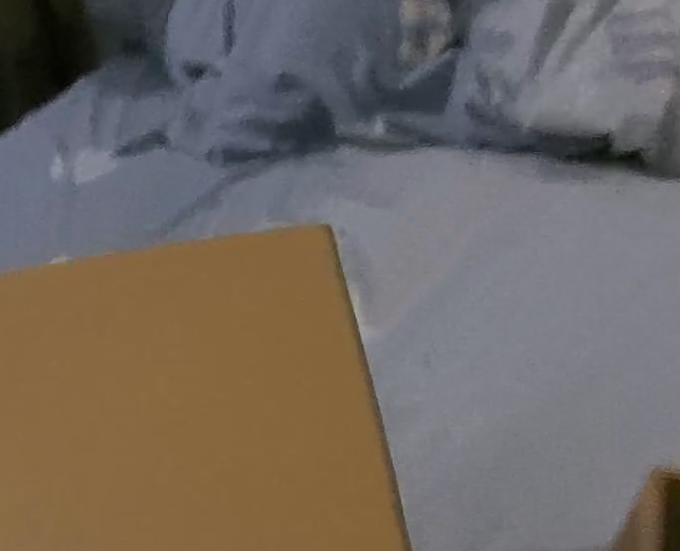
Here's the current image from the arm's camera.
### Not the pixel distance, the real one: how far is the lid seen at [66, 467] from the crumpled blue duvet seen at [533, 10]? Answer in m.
around 0.804 m

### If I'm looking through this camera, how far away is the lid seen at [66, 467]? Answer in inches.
around 5.7 in

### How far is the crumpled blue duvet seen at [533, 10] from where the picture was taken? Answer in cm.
around 80.9 cm

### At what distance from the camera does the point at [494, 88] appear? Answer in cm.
around 78.5 cm

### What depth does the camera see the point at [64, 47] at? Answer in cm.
around 139.8 cm

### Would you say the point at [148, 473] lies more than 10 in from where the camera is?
no

